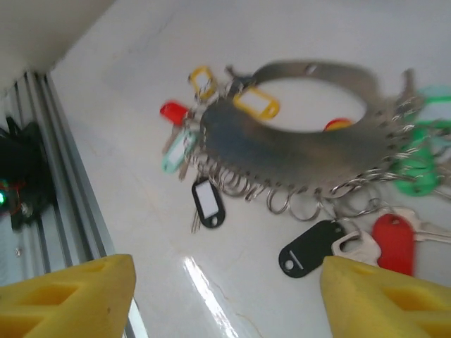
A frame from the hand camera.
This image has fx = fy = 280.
| the yellow-tagged key seen at (x=254, y=101) width, estimated | 24mm |
| nearest to cam (the black-tagged key seen at (x=304, y=253)|the yellow-tagged key seen at (x=254, y=101)) | The black-tagged key |
| d(the black-tagged key seen at (x=304, y=253), the yellow-tagged key seen at (x=254, y=101)) | 140mm |
| lens-to-red-headed key seen at (x=393, y=234) distance | 159mm |
